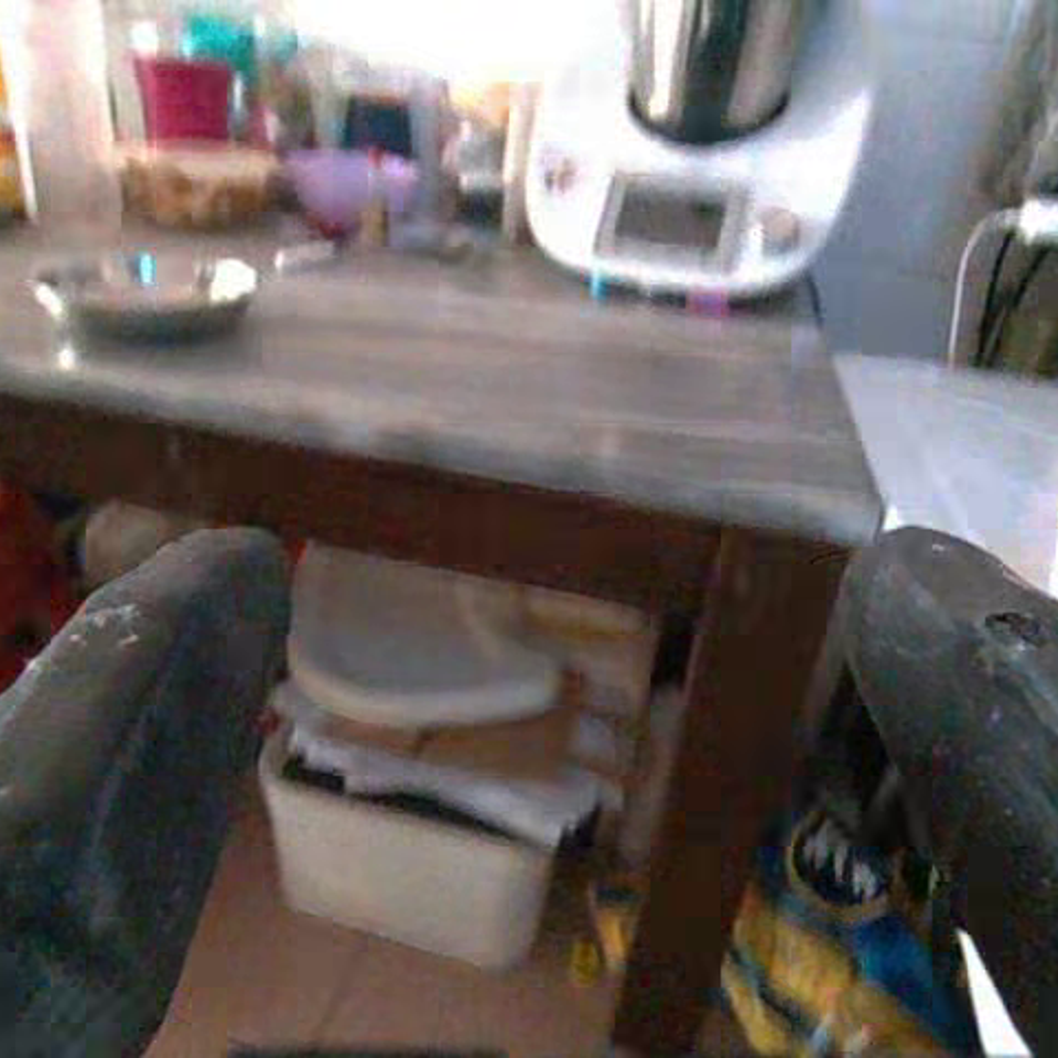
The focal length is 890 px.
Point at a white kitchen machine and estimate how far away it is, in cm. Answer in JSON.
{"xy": [697, 144], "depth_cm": 77.2}
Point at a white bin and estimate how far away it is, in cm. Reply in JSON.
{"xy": [452, 891], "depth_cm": 88.4}
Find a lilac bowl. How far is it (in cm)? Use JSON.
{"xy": [329, 181], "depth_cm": 89.0}
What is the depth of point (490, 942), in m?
0.911
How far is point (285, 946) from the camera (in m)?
0.951
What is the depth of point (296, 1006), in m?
0.894
